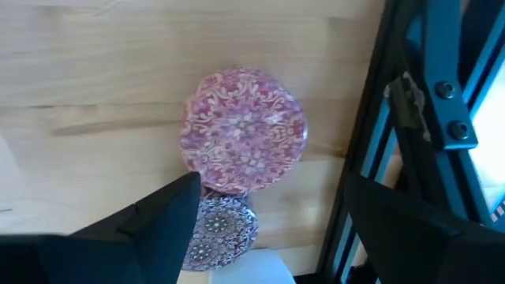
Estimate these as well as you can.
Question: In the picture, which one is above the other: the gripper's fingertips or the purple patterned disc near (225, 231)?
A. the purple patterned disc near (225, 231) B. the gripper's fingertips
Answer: B.

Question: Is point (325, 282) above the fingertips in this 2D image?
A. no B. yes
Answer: A.

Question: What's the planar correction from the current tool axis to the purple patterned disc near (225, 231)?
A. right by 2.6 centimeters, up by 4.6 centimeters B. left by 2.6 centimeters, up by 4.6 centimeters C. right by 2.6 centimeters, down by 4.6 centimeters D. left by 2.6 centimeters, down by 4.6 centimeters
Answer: D.

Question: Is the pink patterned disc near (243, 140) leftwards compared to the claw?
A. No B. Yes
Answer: B.

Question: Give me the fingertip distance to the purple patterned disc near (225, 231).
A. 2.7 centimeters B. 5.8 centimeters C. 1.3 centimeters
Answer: B.

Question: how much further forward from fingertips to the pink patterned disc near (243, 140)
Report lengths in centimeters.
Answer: 1.8 centimeters

